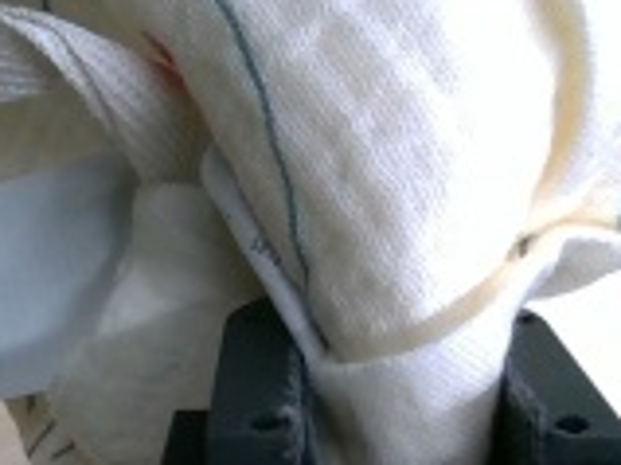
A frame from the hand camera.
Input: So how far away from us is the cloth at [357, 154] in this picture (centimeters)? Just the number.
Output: 8.3
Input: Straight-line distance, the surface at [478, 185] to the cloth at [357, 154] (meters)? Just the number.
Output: 0.013
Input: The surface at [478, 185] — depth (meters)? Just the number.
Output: 0.085
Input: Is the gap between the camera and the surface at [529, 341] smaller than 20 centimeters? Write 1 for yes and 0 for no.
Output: 1
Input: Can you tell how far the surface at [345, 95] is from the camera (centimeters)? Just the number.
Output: 8.3
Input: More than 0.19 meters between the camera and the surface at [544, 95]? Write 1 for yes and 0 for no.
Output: 0
